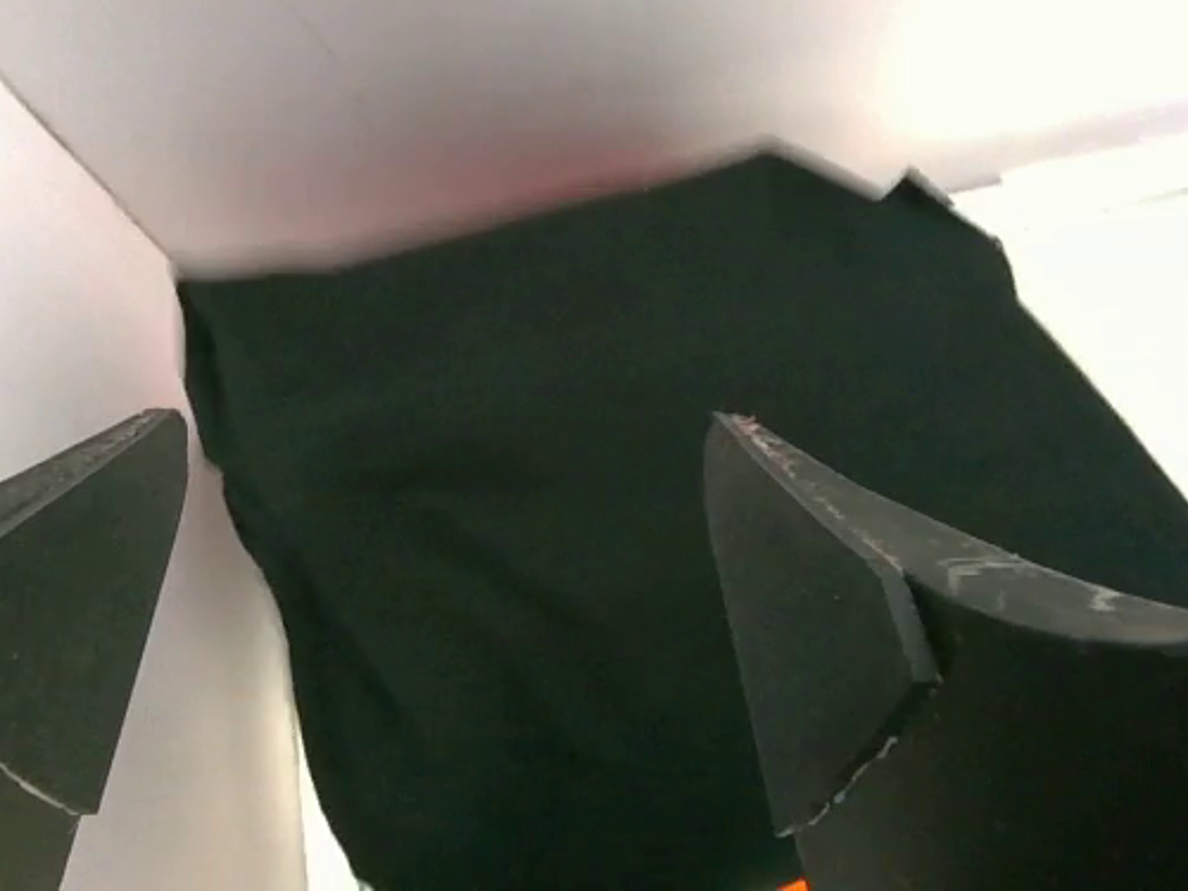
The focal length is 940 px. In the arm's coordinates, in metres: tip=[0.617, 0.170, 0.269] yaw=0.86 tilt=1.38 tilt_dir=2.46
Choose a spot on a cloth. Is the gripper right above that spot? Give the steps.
Cloth: at (452, 428)
Where the gripper would land: (529, 606)
Gap right in the image ~ -0.022 m
Gap up in the image ~ 0.051 m
Image right, in the arm's axes = (cos(yaw), sin(yaw)) = (cos(0.86), sin(0.86)) = (0.652, 0.758)
Image up, in the arm's axes = (-sin(yaw), cos(yaw)) = (-0.758, 0.652)
Move = gap right * image right + gap up * image up = -0.022 * (0.652, 0.758) + 0.051 * (-0.758, 0.652) = (-0.053, 0.017) m
Target = tip + move = (0.617, 0.170) + (-0.053, 0.017) = (0.564, 0.187) m
Length of the move = sqrt((-0.053)**2 + 0.017**2) = 0.056 m
Lined up (within 0.02 m)? 0.056 >= 0.02, so no
